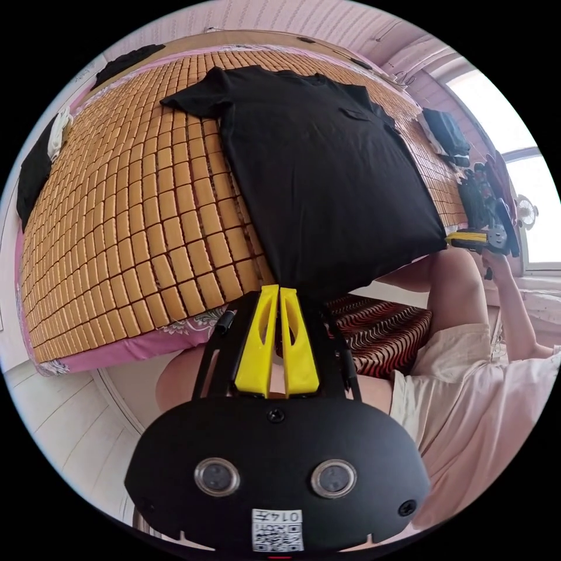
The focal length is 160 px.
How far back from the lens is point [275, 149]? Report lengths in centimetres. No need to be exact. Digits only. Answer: 19
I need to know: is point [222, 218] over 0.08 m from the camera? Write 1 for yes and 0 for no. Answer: 1
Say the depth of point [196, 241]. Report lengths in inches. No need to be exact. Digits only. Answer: 7
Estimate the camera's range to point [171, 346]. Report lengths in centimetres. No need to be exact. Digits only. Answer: 19
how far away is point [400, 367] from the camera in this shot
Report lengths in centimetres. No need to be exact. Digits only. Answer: 26
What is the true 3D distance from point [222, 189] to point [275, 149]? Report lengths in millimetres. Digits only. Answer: 102
